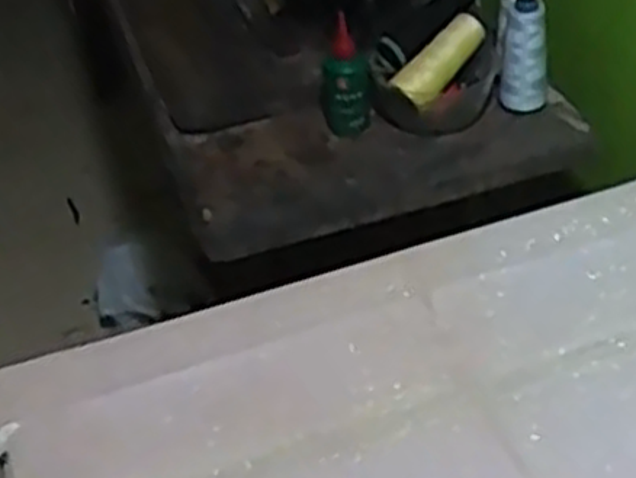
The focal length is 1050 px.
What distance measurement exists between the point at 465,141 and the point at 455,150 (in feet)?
0.053

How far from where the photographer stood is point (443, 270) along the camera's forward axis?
85.1cm

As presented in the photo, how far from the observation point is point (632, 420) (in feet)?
2.385

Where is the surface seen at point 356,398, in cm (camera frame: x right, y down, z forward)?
(2.8, 11.5, 76.2)

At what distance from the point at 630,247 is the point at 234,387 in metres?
0.344

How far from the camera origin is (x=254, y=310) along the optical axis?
0.848 meters

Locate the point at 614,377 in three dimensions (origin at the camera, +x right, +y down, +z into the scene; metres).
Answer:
(0.216, 0.101, 0.756)

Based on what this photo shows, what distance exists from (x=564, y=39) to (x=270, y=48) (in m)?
0.317

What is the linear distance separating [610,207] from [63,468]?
492 mm

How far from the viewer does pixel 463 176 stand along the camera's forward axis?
3.249 ft

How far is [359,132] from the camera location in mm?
1034

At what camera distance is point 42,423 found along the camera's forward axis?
30.57 inches

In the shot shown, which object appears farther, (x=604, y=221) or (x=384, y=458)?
(x=604, y=221)

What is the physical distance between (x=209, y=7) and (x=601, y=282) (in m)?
0.623

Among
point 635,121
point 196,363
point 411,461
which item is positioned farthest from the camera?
point 635,121

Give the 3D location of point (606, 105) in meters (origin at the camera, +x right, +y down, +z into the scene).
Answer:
(0.291, -0.135, 1.044)

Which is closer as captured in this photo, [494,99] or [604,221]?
[604,221]

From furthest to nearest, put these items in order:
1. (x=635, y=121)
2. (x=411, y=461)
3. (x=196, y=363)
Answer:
(x=635, y=121) → (x=196, y=363) → (x=411, y=461)

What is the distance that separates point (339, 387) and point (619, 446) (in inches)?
7.97

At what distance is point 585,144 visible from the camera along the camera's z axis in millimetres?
1034

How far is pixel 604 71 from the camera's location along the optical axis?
3.400 feet

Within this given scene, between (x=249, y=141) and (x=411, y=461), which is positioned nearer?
(x=411, y=461)

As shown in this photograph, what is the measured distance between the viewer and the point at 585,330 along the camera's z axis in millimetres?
787
